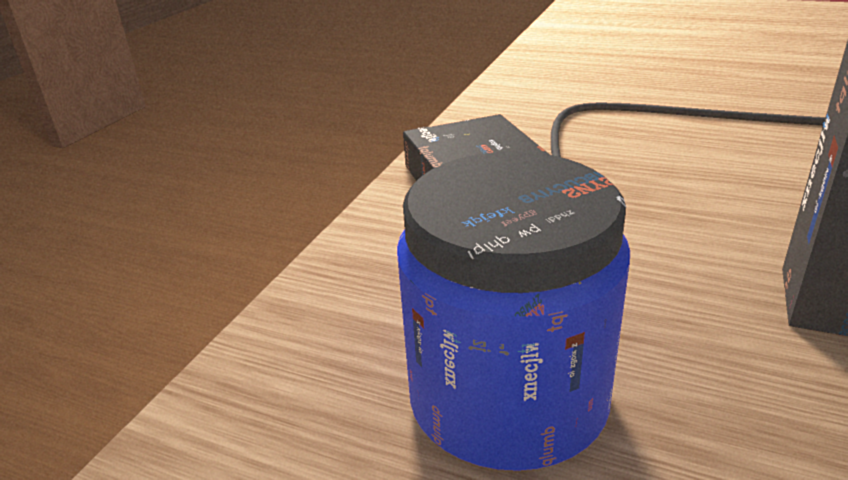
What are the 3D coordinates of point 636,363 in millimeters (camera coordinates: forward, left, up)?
(299, -95, -55)

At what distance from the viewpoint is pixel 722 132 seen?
1.652 feet

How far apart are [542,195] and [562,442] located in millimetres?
91

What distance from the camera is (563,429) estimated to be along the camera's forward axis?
239 mm

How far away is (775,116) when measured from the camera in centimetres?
51.0

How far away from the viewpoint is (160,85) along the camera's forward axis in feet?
10.671

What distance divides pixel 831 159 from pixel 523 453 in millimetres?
181

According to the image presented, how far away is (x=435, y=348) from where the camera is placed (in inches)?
9.08

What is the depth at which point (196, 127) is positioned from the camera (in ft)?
9.065

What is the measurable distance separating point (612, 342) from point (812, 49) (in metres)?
0.573

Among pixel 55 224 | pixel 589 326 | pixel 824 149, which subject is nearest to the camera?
pixel 589 326

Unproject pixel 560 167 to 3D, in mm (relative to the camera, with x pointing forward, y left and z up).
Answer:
(249, -51, 27)

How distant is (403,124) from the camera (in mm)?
2674

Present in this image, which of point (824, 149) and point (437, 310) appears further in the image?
point (824, 149)

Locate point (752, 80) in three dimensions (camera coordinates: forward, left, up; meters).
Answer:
(0.593, -0.292, 0.142)

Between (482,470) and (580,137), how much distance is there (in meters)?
0.319

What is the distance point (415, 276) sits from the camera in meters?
0.226

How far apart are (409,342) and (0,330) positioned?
5.860ft

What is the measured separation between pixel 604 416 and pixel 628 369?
0.046m

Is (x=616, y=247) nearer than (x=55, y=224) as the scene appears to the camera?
Yes

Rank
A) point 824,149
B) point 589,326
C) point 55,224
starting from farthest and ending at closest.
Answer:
point 55,224 > point 824,149 > point 589,326

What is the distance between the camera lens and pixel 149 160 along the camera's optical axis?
2.506 m

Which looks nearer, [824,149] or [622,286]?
[622,286]
